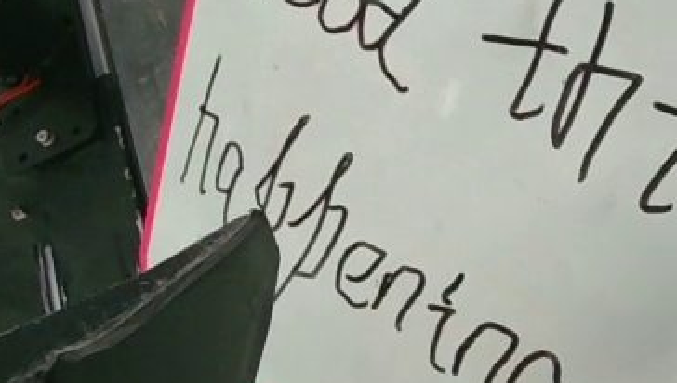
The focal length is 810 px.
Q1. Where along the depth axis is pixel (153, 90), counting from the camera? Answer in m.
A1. 0.588 metres

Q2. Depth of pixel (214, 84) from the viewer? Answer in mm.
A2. 413 millimetres

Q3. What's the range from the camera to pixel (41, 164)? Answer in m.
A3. 0.589 metres

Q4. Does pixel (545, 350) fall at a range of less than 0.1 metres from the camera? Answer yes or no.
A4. No

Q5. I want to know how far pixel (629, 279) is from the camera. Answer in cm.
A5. 26.8 centimetres

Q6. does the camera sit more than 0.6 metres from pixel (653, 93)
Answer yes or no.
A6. No

